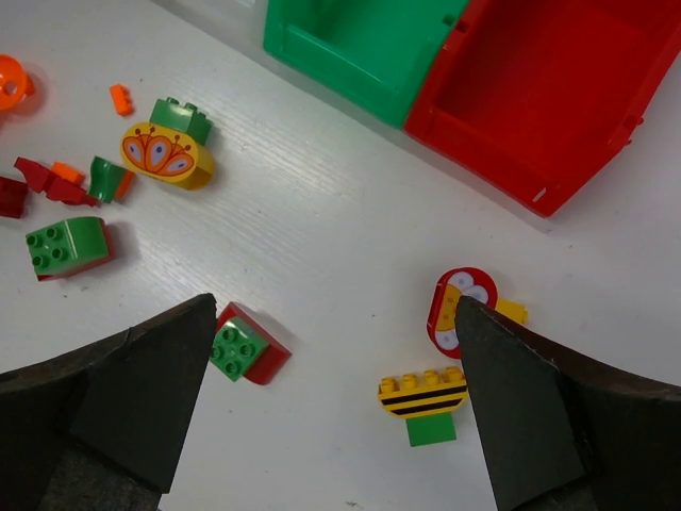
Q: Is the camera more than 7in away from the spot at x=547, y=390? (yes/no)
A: no
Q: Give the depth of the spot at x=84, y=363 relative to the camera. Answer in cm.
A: approximately 9cm
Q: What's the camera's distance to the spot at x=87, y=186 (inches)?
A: approximately 14in
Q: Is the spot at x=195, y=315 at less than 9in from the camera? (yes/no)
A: yes
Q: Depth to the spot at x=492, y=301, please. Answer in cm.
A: approximately 28cm
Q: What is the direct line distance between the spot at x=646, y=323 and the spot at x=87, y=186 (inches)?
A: approximately 18in
